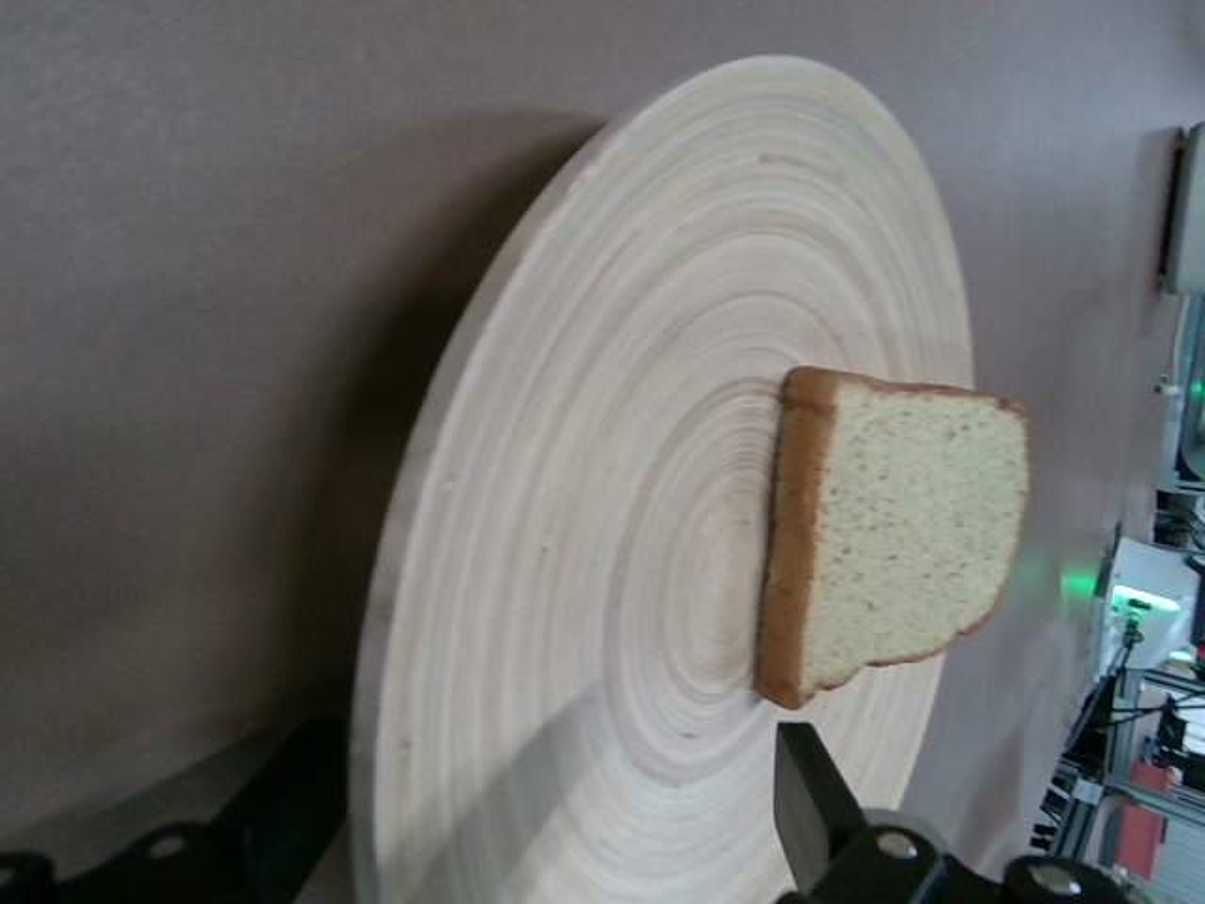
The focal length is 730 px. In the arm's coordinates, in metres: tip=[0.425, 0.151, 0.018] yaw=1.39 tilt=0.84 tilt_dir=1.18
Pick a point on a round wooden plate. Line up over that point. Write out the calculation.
Round wooden plate: at (562, 742)
Where the gripper would land: (550, 729)
Offset right in the image ≈ 0.005 m
Offset up in the image ≈ -0.007 m
Image right, in the arm's axes = (cos(yaw), sin(yaw)) = (cos(1.39), sin(1.39)) = (0.180, 0.984)
Image up, in the arm's axes = (-sin(yaw), cos(yaw)) = (-0.984, 0.180)
Move = offset right × image right + offset up × image up = 0.005 × (0.180, 0.984) + (-0.007) × (-0.984, 0.180) = (0.008, 0.004) m
Goal = tip + move = (0.425, 0.151) + (0.008, 0.004) = (0.433, 0.155) m
Distance to move = √(0.008² + 0.004²) = 0.009 m
Already lined up (within 0.02 m)? 0.009 < 0.02, so yes
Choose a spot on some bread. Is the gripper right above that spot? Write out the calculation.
Bread: at (900, 481)
Where the gripper would land: (550, 729)
Offset right in the image ≈ 0.158 m
Offset up in the image ≈ 0.027 m
Image right, in the arm's axes = (cos(yaw), sin(yaw)) = (cos(1.39), sin(1.39)) = (0.180, 0.984)
Image up, in the arm's axes = (-sin(yaw), cos(yaw)) = (-0.984, 0.180)
Move = offset right × image right + offset up × image up = 0.158 × (0.180, 0.984) + 0.027 × (-0.984, 0.180) = (0.002, 0.160) m
Goal = tip + move = (0.425, 0.151) + (0.002, 0.160) = (0.427, 0.311) m
Distance to move = √(0.002² + 0.160²) = 0.160 m
Lined up (within 0.02 m)? 0.160 ≥ 0.02, so no
